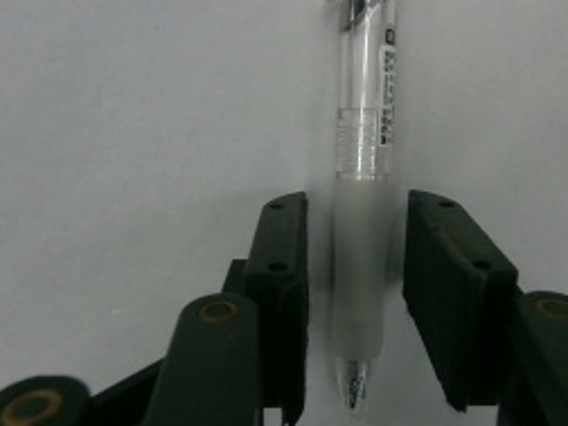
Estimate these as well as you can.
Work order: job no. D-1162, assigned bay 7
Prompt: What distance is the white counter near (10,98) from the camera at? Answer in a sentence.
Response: Relative to the camera, the white counter near (10,98) sits at a depth of 4.3 in.

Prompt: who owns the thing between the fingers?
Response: I can't tell who owns the pen from a photo.

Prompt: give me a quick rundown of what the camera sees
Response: A clear pen with a frosted grip lies tip-down in the frame on a pale surface. Two dark gripper fingers sit on either side of it, open. Nothing else is on the surface.

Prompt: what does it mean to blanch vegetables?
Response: Boil briefly, then chill in ice water

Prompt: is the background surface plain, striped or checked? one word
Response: Plain

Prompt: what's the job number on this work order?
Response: The job number is D-1162.

